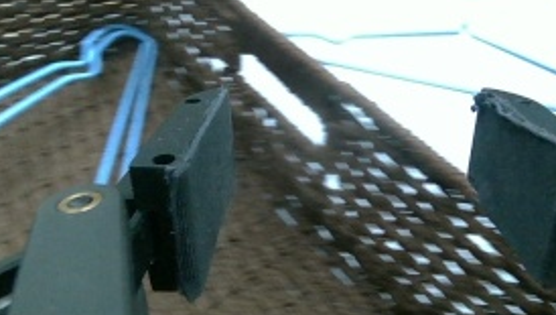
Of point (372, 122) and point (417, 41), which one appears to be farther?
point (417, 41)

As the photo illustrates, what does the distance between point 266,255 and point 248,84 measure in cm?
10.6

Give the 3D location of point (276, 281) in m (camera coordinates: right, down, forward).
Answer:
(0.000, 0.072, 0.257)

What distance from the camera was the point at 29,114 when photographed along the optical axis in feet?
1.066

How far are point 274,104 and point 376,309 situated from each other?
134 mm

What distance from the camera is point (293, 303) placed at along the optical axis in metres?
0.248

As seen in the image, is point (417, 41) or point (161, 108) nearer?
point (161, 108)

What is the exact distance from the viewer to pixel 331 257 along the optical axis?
0.876 ft

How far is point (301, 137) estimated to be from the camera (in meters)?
0.253

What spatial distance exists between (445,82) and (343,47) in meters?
0.102

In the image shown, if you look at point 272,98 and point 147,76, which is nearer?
point 272,98

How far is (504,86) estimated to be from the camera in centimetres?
40.6

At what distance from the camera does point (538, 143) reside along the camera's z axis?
8.4 cm

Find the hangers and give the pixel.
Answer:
(122, 108)

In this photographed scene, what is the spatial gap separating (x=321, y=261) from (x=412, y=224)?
8.2cm

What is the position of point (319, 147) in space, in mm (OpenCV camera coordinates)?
(23, -6, 240)

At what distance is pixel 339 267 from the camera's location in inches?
10.38

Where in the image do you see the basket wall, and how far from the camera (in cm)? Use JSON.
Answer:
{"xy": [301, 90], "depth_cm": 23.3}

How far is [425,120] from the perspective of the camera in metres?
0.364
